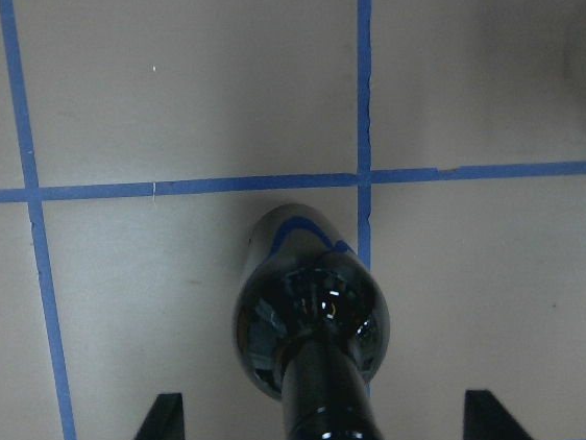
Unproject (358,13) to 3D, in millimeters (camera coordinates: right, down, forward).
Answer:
(45, -142, 335)

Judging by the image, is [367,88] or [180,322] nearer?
[367,88]

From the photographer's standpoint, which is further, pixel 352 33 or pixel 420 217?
pixel 420 217

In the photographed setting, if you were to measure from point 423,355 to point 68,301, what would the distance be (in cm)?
28.3

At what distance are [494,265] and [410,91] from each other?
15.0 cm

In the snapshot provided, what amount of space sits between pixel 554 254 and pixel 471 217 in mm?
74

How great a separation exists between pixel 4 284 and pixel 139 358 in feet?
0.380

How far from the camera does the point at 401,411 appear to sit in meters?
0.398

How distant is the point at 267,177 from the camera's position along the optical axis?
0.354 meters

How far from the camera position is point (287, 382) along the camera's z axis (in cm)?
16.8

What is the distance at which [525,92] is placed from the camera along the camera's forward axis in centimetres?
35.2

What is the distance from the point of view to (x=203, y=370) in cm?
38.2

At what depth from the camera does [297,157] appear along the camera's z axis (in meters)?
0.353

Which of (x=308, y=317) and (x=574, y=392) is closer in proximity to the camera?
(x=308, y=317)

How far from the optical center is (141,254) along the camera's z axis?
0.362 m

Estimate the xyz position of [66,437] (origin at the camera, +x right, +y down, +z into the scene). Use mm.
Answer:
(-186, 179, 388)

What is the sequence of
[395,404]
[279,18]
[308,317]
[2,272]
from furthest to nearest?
[395,404], [2,272], [279,18], [308,317]

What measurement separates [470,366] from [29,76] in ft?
1.308

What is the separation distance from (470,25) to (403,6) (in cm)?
5.0

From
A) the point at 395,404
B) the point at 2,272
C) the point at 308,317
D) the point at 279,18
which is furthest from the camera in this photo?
the point at 395,404

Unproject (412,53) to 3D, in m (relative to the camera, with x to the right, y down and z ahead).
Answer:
(0.084, -0.117, 0.343)

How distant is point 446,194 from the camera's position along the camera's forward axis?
364 millimetres

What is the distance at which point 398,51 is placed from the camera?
0.342 m
